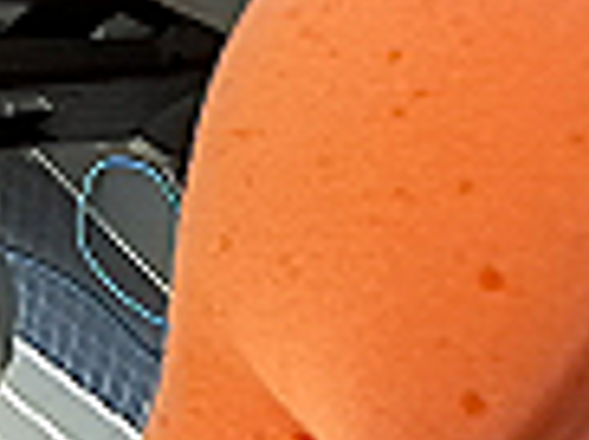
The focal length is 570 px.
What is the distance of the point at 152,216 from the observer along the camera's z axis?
1.793 feet

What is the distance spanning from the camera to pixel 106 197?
22.53 inches

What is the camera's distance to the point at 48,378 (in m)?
1.384

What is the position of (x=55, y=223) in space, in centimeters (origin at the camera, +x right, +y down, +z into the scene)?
(-47.8, 0.7, 113.9)

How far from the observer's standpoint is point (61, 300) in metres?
1.241

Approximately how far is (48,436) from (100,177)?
93.0 centimetres

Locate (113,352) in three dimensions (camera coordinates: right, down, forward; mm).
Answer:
(-390, 287, 1226)

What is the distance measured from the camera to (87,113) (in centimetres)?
35.6

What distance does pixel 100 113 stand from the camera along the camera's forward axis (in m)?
0.366

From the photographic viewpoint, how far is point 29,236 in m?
1.200

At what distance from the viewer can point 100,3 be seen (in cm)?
29.0
